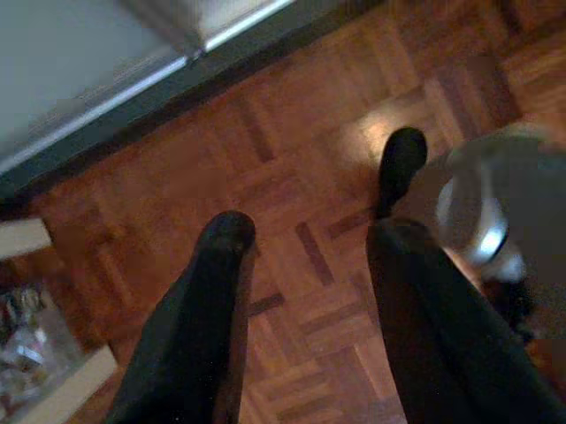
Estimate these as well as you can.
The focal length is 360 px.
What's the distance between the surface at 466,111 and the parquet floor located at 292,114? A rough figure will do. It's about 28cm.
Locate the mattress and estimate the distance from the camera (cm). I don't see a mattress.
